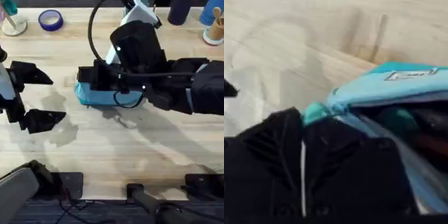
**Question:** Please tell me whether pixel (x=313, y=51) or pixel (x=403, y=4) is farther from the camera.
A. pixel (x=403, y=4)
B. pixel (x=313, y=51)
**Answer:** B

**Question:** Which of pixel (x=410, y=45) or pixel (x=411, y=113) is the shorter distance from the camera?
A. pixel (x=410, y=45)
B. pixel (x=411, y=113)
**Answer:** B

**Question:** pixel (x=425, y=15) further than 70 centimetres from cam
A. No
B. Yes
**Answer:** A

